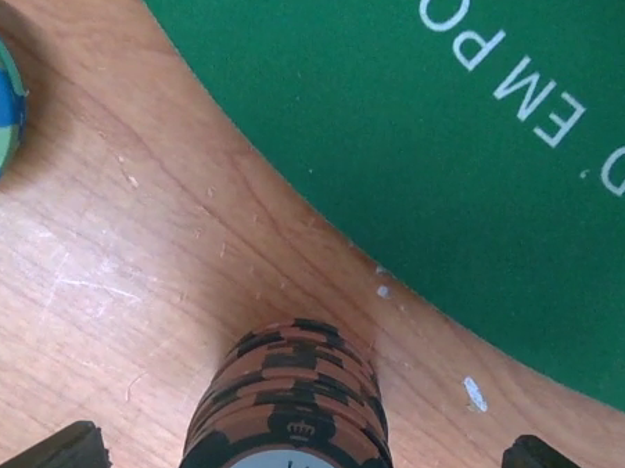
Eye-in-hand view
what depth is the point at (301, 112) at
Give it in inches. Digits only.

4.6

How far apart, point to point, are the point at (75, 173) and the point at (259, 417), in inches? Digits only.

2.8

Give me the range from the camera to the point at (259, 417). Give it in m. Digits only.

0.090

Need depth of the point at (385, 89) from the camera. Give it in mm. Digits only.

117

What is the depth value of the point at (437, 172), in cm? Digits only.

12.0

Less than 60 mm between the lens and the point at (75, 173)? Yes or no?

no

